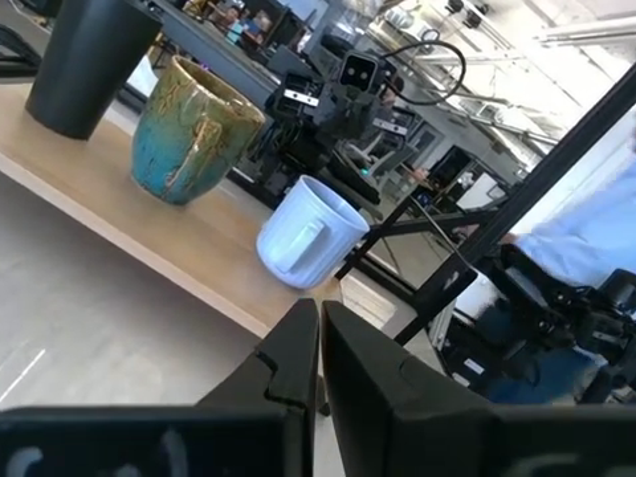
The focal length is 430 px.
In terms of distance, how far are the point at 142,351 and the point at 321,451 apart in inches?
6.06

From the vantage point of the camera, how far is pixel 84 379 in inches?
9.18

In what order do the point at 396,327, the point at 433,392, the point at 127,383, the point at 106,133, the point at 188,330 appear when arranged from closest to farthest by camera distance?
the point at 433,392, the point at 127,383, the point at 188,330, the point at 106,133, the point at 396,327

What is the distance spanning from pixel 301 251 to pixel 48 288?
0.209 meters

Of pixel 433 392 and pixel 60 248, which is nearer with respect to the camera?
pixel 433 392

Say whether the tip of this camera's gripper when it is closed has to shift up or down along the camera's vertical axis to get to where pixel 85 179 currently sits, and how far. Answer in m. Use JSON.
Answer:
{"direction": "up", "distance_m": 0.069}

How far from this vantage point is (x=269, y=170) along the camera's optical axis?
72.7 centimetres

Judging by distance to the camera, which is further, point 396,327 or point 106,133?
point 396,327

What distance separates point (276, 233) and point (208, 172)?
8.5 cm

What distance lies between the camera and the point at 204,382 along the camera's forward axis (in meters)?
0.295

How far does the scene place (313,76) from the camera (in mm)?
577

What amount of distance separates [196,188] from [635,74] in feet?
2.043

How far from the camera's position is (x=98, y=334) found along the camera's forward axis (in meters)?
0.263

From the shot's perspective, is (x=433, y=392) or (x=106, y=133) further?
(x=106, y=133)

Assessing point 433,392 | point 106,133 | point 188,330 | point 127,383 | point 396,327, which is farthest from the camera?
point 396,327

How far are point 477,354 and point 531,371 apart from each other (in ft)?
0.296

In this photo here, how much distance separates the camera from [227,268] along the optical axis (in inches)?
14.85

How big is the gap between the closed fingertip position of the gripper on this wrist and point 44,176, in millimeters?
284

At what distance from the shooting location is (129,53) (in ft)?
1.147

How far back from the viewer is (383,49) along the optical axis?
0.609m

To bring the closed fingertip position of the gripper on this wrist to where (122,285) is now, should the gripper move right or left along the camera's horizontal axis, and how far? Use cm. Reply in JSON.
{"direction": "left", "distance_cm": 14.8}

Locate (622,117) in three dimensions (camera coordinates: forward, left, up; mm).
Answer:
(651, -433, 174)

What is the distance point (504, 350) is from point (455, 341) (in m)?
0.090

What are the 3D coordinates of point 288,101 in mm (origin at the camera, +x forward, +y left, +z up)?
(598, 43, 191)

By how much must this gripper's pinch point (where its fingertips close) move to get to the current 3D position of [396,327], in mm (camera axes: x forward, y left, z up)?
(507, -109, -106)

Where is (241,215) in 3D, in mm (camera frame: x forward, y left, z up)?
(498, 90, 27)

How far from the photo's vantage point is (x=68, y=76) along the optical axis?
34.0 centimetres
